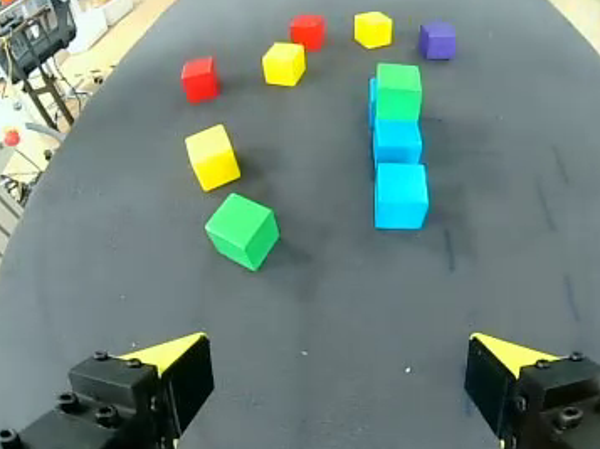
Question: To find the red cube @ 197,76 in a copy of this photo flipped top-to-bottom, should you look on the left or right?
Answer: left

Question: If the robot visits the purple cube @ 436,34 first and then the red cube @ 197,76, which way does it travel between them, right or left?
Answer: left

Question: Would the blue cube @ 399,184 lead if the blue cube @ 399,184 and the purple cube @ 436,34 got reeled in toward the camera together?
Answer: yes

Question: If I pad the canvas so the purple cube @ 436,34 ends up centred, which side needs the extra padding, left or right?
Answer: right

